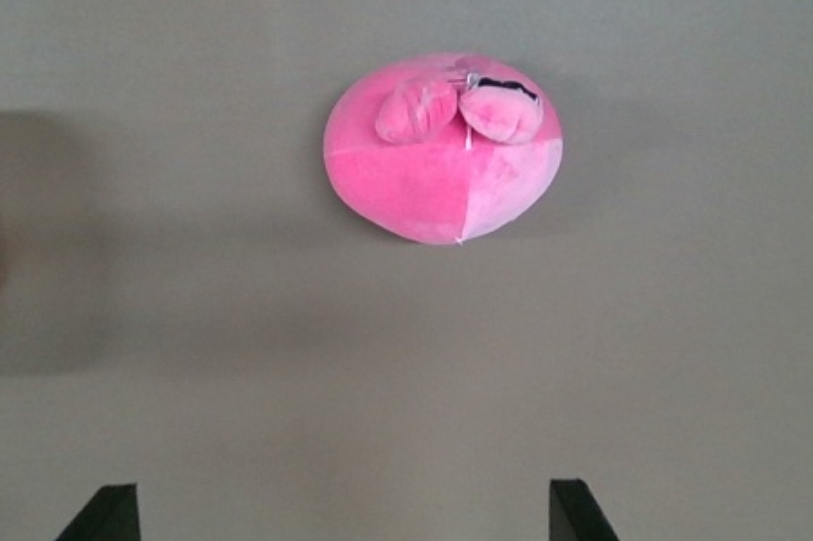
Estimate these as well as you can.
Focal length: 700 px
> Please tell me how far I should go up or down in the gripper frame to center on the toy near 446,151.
Up 3 inches
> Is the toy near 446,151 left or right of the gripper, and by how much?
Right 2 inches
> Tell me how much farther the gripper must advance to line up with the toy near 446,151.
13 inches
